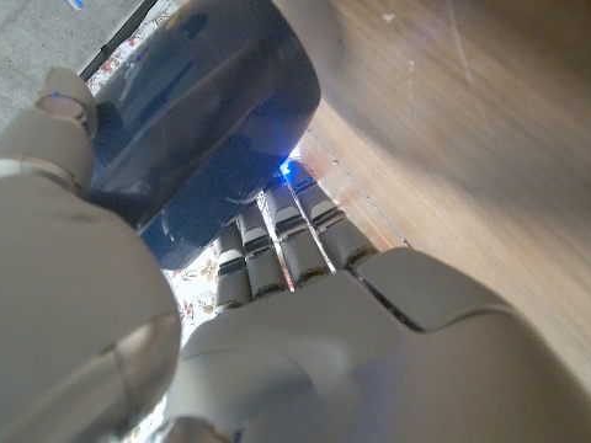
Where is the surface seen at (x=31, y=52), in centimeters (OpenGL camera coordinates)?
(-83.3, 49.1, -78.2)

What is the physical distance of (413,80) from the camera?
110mm

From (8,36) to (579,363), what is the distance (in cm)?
127.2

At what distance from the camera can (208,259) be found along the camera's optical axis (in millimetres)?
625

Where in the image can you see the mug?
(208, 117)

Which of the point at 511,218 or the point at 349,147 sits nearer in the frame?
the point at 511,218

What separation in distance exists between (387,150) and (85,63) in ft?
3.819

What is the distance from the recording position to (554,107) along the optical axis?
73mm

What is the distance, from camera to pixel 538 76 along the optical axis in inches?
2.80

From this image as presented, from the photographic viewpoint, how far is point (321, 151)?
0.363 m

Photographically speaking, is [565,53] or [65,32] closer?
[565,53]

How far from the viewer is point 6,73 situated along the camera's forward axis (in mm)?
774

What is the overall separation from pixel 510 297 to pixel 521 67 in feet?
0.454

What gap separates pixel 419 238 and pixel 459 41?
0.186 metres

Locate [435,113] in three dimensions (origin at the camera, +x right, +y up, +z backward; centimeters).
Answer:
(5.2, 3.7, -11.2)

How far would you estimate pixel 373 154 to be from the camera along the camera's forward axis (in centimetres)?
20.3

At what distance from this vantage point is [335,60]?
153 mm

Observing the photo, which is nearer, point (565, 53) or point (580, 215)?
point (565, 53)
